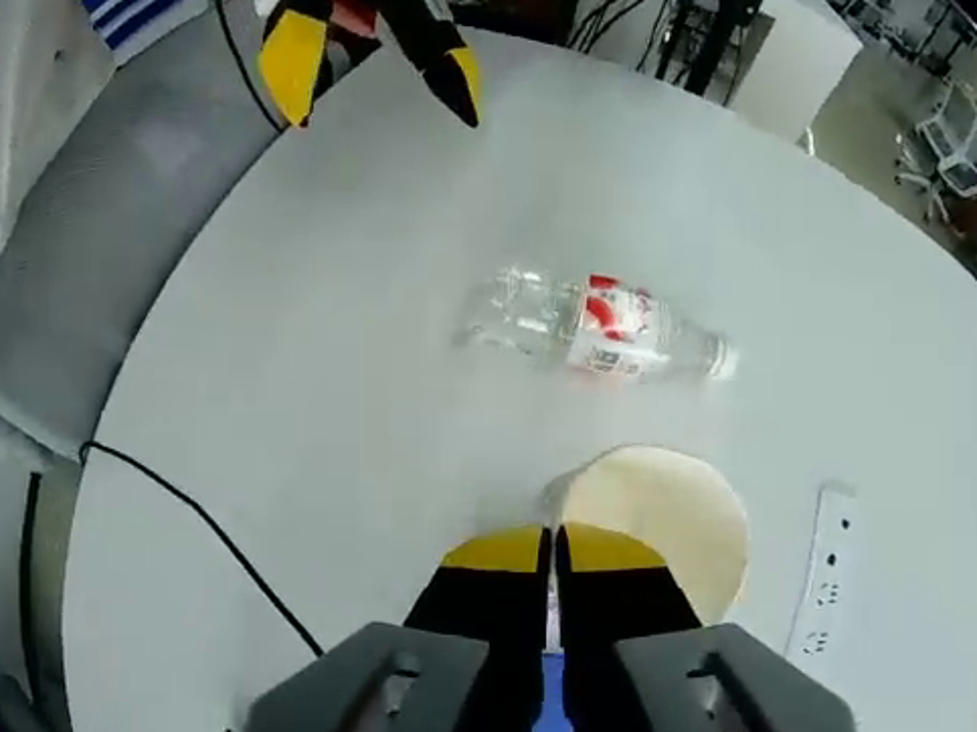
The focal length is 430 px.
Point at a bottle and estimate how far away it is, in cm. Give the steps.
Location: (599, 324)
Opposite edges: (596, 370), (615, 279)
Span in the image = √((615 - 596)² + (370 - 279)²) = 93 px
Physical span ≈ 5.6 cm
Distance = focal length × physical span / span in the image = 430 × 5.6 / 93 = 25.9 cm
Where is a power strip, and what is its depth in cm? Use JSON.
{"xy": [838, 546], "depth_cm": 25.0}
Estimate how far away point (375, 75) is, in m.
0.39
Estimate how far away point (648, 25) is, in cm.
144.3
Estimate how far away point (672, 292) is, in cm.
32.3
